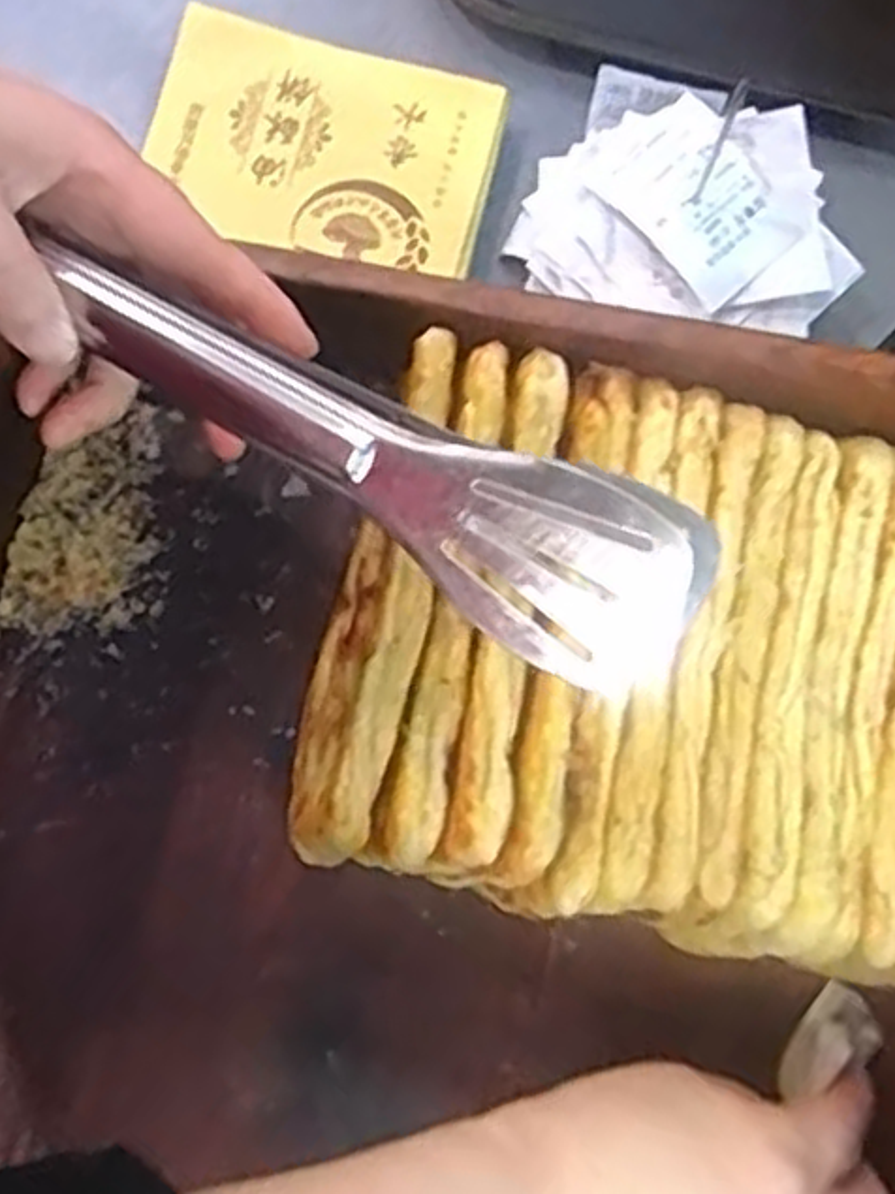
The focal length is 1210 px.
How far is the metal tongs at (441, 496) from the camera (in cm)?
29.1
